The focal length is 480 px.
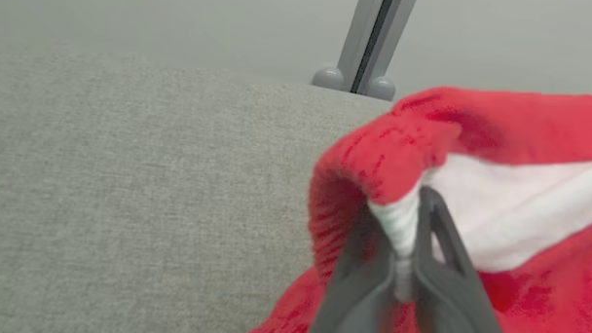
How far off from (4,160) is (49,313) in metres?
0.076

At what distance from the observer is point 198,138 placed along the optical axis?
24.7 cm

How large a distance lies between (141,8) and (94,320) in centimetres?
47.9

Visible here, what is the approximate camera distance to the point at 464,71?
2.108ft

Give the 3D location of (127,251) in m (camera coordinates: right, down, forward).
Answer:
(-0.057, 0.030, 0.184)

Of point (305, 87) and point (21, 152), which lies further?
point (305, 87)

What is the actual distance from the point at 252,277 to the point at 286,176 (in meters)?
0.064

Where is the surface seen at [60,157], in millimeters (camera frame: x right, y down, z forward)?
(-91, -4, 217)

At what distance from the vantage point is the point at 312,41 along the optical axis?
60.1cm

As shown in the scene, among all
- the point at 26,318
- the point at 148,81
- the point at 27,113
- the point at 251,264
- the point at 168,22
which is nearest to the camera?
the point at 26,318

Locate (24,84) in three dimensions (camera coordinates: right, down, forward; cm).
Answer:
(-12.3, -3.8, 25.5)

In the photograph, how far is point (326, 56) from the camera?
616 millimetres

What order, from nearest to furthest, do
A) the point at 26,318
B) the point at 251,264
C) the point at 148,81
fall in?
the point at 26,318, the point at 251,264, the point at 148,81

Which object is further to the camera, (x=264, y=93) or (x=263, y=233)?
(x=264, y=93)

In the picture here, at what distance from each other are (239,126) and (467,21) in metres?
0.449

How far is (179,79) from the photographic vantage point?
11.56 inches

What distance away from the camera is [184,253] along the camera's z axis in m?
0.188

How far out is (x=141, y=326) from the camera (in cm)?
16.2

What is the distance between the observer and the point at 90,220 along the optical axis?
0.192 metres

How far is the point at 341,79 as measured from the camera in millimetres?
626

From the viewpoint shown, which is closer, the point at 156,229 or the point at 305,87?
the point at 156,229

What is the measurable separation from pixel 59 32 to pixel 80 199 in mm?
455

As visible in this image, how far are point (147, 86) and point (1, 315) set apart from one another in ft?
0.483
